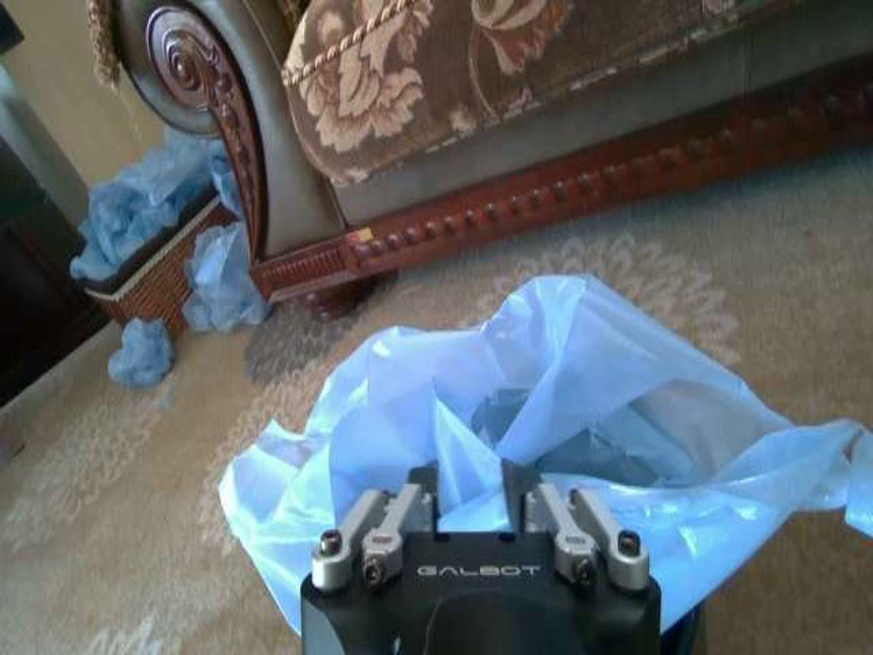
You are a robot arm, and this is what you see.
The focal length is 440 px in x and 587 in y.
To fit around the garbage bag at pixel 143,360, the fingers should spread 14.7 centimetres.
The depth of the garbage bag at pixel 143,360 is 116.9 centimetres.
